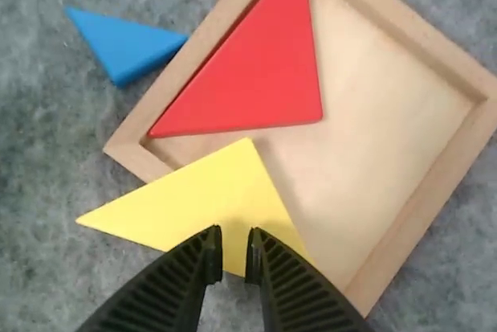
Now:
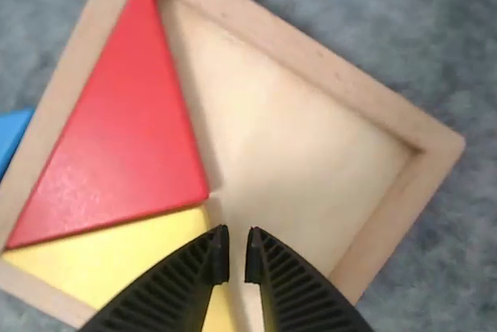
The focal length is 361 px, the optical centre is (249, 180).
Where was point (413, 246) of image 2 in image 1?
[450, 199]
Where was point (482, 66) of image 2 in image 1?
out of view
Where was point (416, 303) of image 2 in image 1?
[449, 250]
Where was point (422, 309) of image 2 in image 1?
[454, 257]
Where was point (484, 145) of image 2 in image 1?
out of view
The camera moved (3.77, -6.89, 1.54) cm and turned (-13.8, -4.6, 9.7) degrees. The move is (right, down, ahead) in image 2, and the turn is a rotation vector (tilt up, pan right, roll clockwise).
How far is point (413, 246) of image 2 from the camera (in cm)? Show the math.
Match in image 1: (450, 199)
Lens distortion: small
With the camera's turn undone = (450, 199) rotated by (13.8, 4.6, -9.7) degrees = (489, 70)
Parallax in y = 70 - 246 = -176 px
Pixels from centre = 70 - 180 = -110 px
Depth = (focal length × move down - pixels from centre × move ahead) / parallax = (361 × (-6.89) - (-110) × 1.54) / (-176) = (-2487.29 - (-169.4)) / (-176) = -2317.89 / (-176) = 13.2 cm
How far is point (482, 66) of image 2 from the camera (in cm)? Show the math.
Match in image 1: out of view, so can't triangulate
Depth by eye ≈ 12.3 cm
